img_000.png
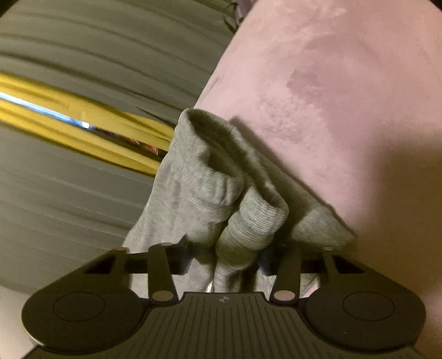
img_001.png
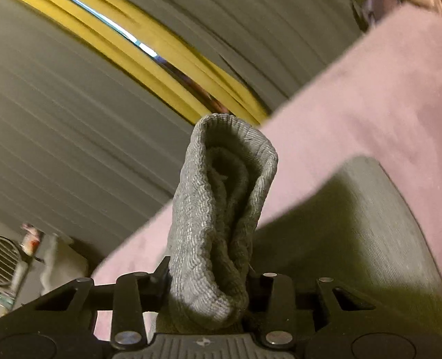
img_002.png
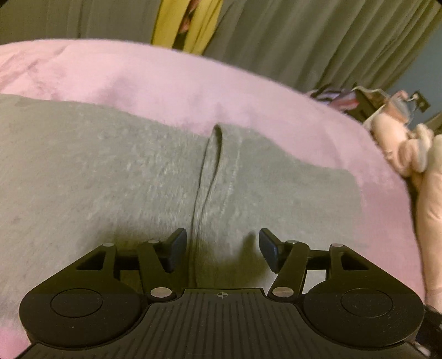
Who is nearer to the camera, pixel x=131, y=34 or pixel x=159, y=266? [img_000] pixel x=159, y=266
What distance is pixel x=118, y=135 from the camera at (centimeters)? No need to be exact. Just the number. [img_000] 96
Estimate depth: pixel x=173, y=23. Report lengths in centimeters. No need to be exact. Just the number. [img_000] 79
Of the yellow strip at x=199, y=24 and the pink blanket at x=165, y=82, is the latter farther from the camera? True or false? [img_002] False
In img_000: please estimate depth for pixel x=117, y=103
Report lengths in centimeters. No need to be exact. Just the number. 90
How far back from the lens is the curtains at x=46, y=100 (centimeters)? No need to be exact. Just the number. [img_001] 105
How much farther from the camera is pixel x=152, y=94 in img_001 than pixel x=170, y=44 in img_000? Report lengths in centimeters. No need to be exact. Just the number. 29
